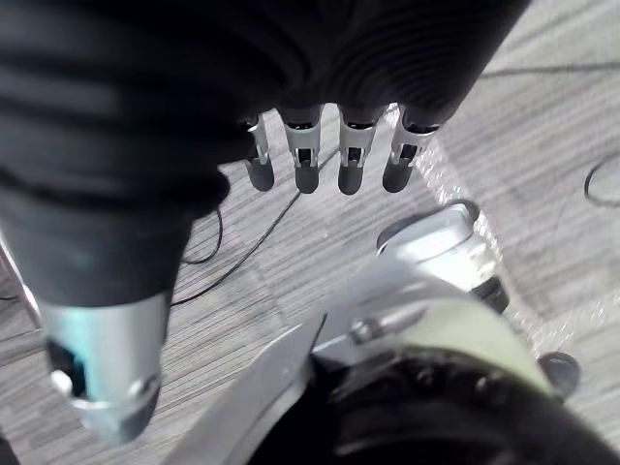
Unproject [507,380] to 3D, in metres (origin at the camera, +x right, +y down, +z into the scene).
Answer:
(0.073, 0.048, 0.103)

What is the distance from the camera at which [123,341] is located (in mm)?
64

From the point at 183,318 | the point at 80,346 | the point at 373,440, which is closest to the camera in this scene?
the point at 80,346

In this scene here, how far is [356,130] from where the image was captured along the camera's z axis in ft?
0.40

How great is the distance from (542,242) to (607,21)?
0.39m

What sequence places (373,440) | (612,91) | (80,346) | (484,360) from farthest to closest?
(612,91), (484,360), (373,440), (80,346)

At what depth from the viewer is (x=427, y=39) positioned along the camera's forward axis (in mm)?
60

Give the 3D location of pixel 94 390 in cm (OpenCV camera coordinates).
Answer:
(-4.6, 3.3, 6.5)

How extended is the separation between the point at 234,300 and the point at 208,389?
0.23m

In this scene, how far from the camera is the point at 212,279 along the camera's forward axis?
26.51 inches

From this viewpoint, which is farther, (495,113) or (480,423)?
(495,113)

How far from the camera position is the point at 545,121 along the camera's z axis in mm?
498

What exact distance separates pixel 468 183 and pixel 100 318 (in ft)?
1.95

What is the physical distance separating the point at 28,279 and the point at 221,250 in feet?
2.04

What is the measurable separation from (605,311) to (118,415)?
72.0 centimetres

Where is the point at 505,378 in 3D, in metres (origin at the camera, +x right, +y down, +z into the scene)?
(0.073, 0.048, 0.104)

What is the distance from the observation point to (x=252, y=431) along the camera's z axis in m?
0.10

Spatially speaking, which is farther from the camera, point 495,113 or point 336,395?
point 495,113

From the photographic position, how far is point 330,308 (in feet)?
0.50

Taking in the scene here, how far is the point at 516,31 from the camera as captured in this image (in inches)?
19.46

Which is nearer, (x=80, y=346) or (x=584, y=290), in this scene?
(x=80, y=346)

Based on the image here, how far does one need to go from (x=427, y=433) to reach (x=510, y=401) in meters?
0.03

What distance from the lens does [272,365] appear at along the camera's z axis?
0.12m
